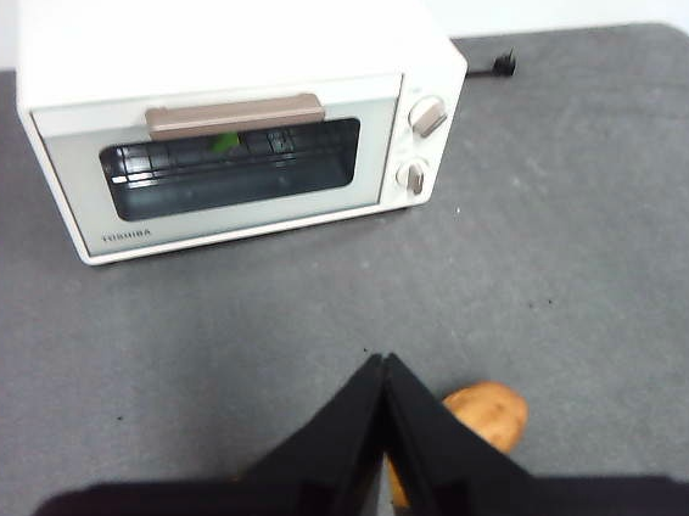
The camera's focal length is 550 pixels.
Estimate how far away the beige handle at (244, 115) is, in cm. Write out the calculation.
True span ≈ 13.2 cm
Opposite edges: (147, 125), (323, 108)
Apparent span = sqrt((323 - 147)^2 + (125 - 108)^2) = 177 px
Depth = focal length * true span / apparent span = 550 * 13.2 / 177 = 41.0 cm
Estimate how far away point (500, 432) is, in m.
0.45
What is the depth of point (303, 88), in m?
0.45
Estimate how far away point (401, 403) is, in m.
0.10
